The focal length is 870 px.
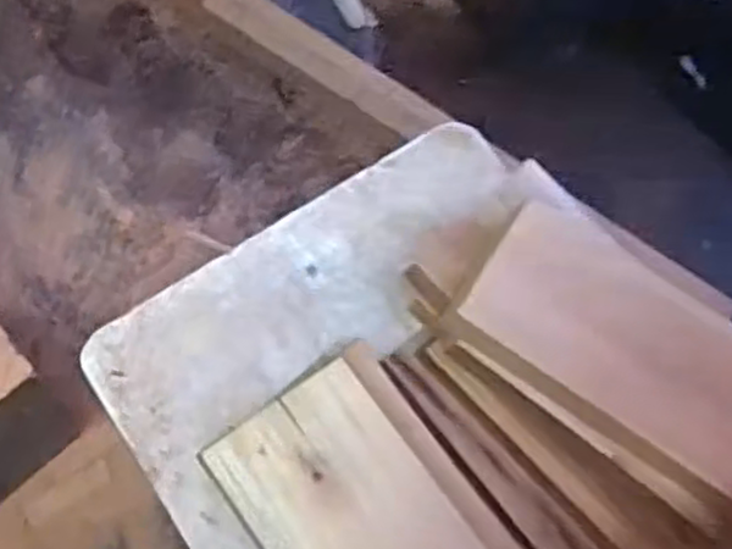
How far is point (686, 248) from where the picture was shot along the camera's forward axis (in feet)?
5.199

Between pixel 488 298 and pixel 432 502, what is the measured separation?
0.186 meters

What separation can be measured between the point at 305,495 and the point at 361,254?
29.7 centimetres

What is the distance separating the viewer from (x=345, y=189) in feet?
3.199

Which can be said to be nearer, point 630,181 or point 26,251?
point 26,251

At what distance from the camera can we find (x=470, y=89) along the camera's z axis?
1.555 meters

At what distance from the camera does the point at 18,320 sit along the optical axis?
49.37 inches

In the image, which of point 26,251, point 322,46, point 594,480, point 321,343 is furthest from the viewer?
point 322,46

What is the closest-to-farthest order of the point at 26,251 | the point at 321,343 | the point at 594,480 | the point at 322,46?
the point at 594,480
the point at 321,343
the point at 26,251
the point at 322,46

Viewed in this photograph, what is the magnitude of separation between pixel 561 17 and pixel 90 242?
38.44 inches

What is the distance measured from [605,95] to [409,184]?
2.044ft

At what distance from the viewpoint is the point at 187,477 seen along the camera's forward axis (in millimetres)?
846

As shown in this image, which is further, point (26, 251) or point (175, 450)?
point (26, 251)

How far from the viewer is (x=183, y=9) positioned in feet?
4.753

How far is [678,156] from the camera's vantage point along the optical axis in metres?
1.533

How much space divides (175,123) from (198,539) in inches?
31.12

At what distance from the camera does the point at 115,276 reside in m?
1.315

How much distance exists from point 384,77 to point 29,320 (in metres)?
0.695

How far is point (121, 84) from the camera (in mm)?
1407

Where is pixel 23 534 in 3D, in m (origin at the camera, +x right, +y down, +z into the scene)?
(-0.486, 0.374, 1.185)

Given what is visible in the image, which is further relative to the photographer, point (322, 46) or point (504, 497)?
point (322, 46)

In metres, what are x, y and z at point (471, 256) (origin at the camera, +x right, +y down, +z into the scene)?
(0.085, -0.016, 0.784)

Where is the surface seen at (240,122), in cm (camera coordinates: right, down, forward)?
(-21.0, -25.4, 144.1)
